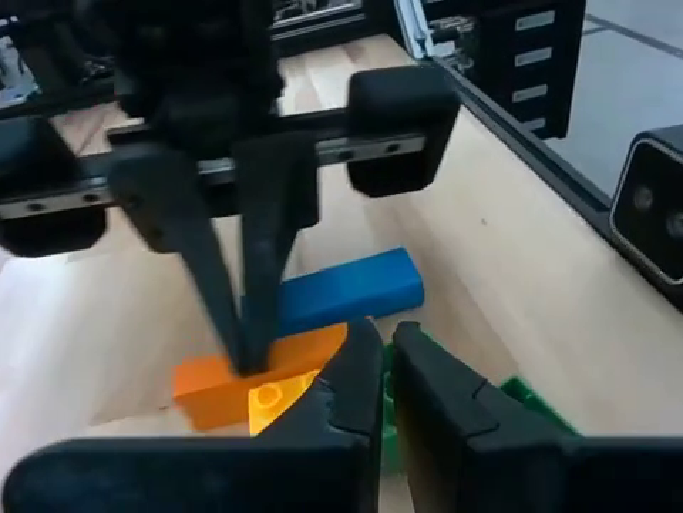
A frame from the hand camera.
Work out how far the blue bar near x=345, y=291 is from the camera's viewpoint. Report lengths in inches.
7.5 inches or so.
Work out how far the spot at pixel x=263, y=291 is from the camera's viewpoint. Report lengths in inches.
6.1 inches or so.
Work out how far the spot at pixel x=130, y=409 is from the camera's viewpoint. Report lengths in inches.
7.2 inches or so.
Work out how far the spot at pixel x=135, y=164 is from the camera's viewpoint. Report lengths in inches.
6.0 inches or so.
